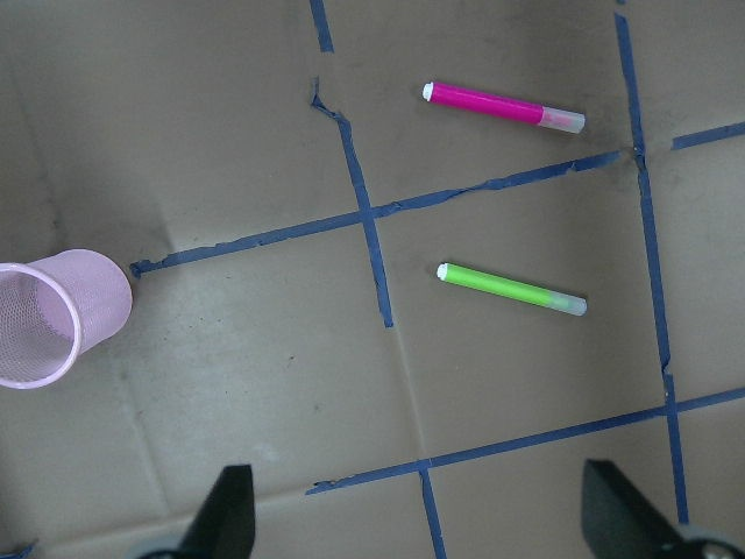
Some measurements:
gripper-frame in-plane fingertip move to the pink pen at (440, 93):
4 cm to the right, 18 cm up
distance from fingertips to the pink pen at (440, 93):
34 cm
